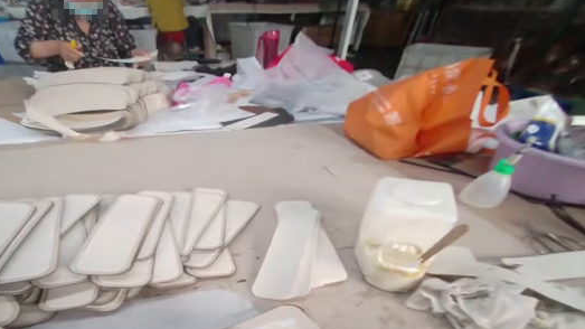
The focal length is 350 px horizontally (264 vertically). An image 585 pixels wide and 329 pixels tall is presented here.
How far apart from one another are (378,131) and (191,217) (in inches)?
20.78

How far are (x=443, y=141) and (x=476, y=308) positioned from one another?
588mm

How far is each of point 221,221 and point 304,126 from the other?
0.621m

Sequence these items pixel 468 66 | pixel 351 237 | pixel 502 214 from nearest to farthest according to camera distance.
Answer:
pixel 351 237 → pixel 502 214 → pixel 468 66

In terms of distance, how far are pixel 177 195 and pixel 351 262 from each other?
0.342 m

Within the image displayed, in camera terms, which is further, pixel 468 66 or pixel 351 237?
pixel 468 66

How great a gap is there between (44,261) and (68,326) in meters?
0.108

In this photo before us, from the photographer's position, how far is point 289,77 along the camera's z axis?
1.421 metres

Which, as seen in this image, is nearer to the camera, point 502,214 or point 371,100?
point 502,214

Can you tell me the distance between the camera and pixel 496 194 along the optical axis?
0.705 m

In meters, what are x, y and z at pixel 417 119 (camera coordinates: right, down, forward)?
(0.278, -0.118, 0.948)

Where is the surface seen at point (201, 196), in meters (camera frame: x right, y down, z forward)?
(-0.167, 0.074, 0.636)

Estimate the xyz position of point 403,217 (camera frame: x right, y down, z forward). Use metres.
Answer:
(0.142, 0.092, 0.471)

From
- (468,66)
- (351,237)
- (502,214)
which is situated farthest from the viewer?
(468,66)

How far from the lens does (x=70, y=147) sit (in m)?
0.845

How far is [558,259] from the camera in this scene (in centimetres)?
55.1

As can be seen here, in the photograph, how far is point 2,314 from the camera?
291 millimetres

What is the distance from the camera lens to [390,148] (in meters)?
0.890

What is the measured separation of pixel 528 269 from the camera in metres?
0.512

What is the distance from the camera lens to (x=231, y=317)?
1.198 feet

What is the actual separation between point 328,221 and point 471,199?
0.279 metres

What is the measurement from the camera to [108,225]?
459 mm
